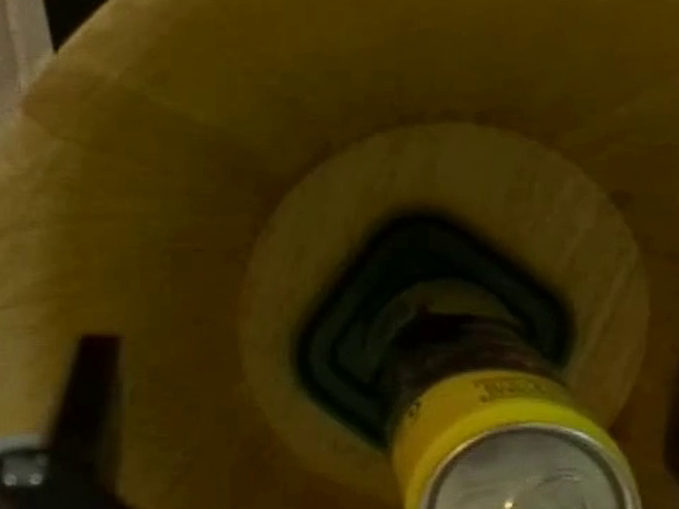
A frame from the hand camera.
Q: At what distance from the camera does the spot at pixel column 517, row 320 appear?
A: 38.9 centimetres or so.
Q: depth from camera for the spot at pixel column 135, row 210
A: About 29.6 centimetres.
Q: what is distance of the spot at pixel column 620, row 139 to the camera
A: 36.2 centimetres from the camera.
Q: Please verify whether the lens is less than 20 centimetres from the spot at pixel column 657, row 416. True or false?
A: false
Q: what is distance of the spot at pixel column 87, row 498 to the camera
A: Approximately 10.7 centimetres.
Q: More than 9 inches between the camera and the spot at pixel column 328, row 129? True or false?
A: true
